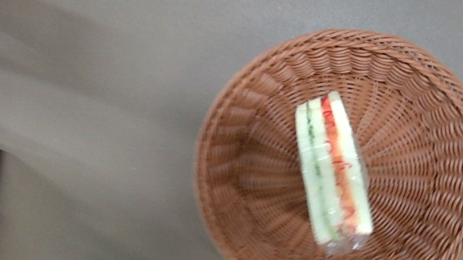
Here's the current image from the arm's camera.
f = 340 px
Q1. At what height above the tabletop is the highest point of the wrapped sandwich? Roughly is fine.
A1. 5 in

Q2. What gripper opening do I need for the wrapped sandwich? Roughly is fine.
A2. 2 in

